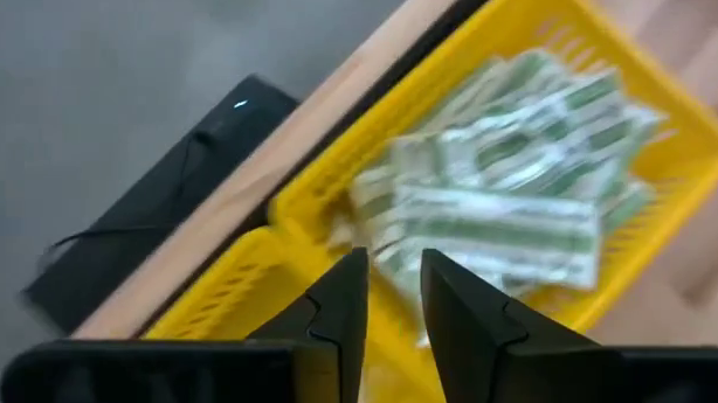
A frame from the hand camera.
quick q: the surface at [518, 117] under 14 inches from the cam? Return a boolean. true
camera to the surface at [56, 348] longer than camera to the surface at [172, 47]? Return a boolean. false
The surface at [320, 18] is how far from the camera? approximately 41.6 inches
